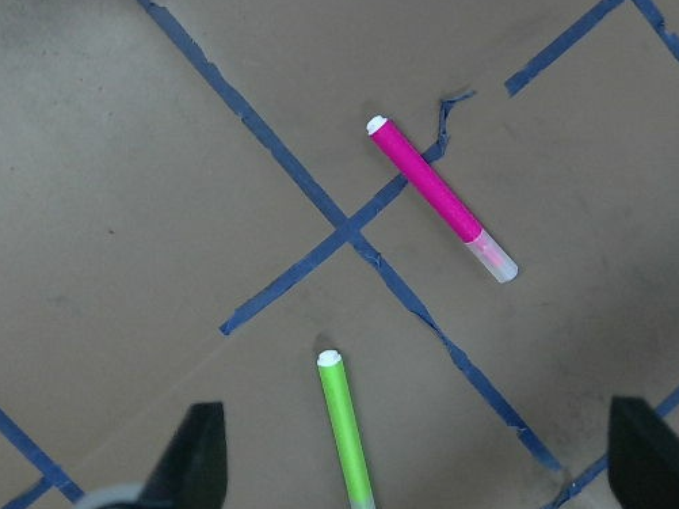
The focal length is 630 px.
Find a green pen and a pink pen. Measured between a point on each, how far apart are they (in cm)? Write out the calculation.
Green pen: at (330, 364), depth ≈ 39.1 cm
Pink pen: at (384, 132), depth ≈ 38.4 cm
Offset in the image plane ≈ 14.8 cm
Depth offset = 39.1 − 38.4 = 0.7 cm
Total distance = √(offset in the image plane² + depth offset²) = √(14.8² + 0.7²) = 14.8 cm
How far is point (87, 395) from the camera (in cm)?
38.9
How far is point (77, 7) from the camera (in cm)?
36.9
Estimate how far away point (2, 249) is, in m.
0.376
